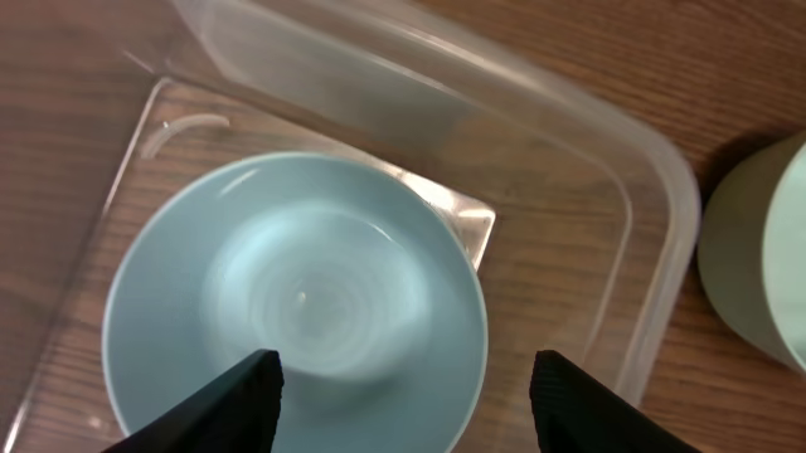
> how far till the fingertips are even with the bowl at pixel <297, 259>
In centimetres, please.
6.8 cm
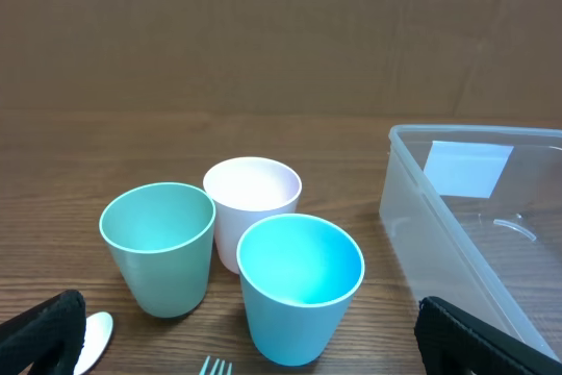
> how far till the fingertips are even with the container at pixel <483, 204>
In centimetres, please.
25.2 cm
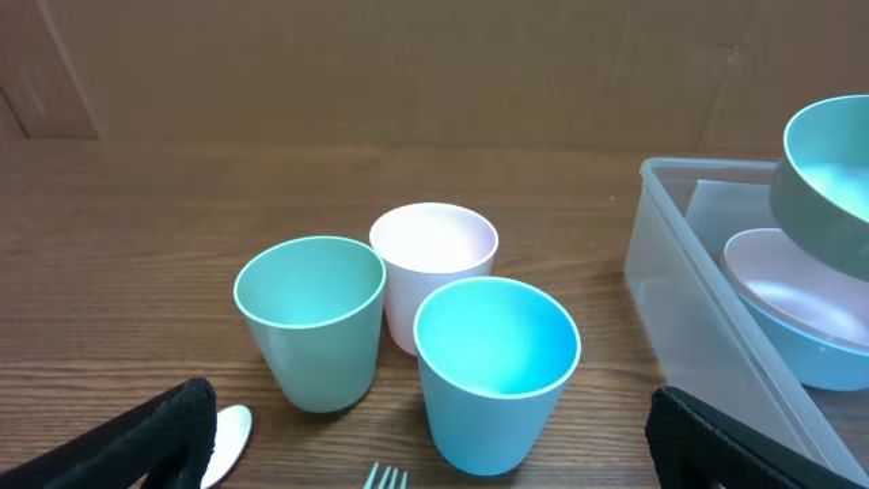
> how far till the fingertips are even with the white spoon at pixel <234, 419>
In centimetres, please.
10.9 cm
